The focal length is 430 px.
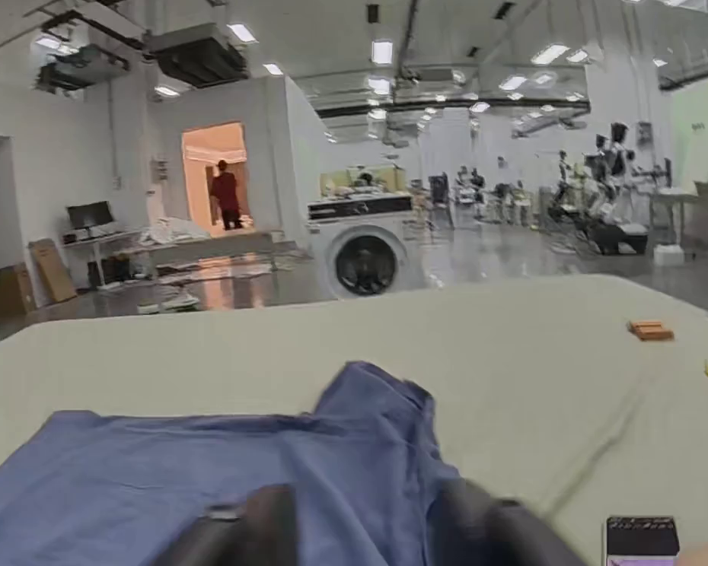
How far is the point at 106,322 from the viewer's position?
1.246 m

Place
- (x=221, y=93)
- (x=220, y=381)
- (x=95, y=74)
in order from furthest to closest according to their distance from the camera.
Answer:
(x=221, y=93), (x=95, y=74), (x=220, y=381)

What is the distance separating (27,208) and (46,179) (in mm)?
604

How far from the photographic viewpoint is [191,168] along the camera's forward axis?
7.291 meters

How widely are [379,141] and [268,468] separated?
8.302 meters

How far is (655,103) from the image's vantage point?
19.245 ft

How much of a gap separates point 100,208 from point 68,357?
5.980 metres

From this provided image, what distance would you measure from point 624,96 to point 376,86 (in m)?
4.578

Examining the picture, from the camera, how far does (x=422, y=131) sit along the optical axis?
26.262 ft

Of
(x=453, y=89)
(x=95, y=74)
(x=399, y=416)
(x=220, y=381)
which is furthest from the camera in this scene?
(x=453, y=89)

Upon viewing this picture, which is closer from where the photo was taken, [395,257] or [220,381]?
[220,381]

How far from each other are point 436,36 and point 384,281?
24.400 ft

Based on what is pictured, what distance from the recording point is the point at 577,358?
2.208 feet

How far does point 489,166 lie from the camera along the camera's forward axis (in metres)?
7.790

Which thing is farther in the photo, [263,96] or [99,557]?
[263,96]

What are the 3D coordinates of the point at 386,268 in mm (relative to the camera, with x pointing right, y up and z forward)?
(187, 82, 2500)

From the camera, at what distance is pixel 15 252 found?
4.683 metres

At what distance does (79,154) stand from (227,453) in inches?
282.79

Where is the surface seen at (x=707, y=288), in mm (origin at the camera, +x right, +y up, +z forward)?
(2993, -19, 2869)

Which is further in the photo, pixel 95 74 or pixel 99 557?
pixel 95 74

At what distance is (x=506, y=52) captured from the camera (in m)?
7.549

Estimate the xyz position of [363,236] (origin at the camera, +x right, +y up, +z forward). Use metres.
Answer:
(0.053, 0.259, 2.426)

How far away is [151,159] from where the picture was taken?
6.751 metres
